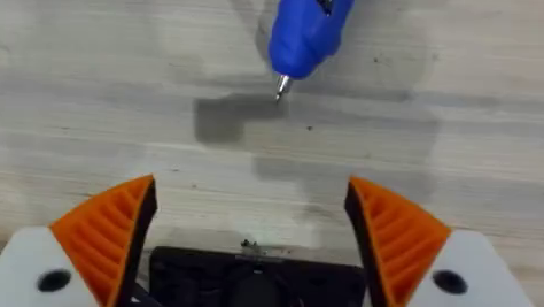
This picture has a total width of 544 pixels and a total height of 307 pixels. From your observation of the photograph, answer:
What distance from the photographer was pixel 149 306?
366 millimetres

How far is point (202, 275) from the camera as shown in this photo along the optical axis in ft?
1.26

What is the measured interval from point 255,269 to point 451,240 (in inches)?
10.41

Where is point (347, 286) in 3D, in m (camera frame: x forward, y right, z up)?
(0.389, 0.068, -0.122)

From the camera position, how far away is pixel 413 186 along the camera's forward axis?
1.215ft

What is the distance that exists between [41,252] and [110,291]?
0.082 ft

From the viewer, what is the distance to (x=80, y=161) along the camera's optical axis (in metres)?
0.36

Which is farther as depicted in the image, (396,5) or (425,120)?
(425,120)

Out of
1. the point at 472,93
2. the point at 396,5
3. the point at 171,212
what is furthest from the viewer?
the point at 171,212

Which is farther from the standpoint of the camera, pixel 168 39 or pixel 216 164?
pixel 216 164

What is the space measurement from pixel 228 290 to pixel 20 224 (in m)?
0.21

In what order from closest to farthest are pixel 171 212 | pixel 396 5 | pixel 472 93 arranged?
1. pixel 396 5
2. pixel 472 93
3. pixel 171 212

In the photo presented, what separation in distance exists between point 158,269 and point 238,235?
8.1 centimetres

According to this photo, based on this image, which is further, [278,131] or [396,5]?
[278,131]

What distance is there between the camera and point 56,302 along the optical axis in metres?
0.10

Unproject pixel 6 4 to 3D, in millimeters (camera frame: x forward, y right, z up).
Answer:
(308, -203, 114)

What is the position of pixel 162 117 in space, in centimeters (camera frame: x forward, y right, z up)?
(34.4, -9.1, 3.0)

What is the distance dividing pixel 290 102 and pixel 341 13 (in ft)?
0.28

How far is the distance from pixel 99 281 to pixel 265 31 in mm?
245

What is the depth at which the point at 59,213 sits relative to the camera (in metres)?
0.38

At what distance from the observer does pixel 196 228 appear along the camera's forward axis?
383mm

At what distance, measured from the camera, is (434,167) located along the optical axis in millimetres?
364

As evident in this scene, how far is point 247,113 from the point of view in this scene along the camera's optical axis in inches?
13.52
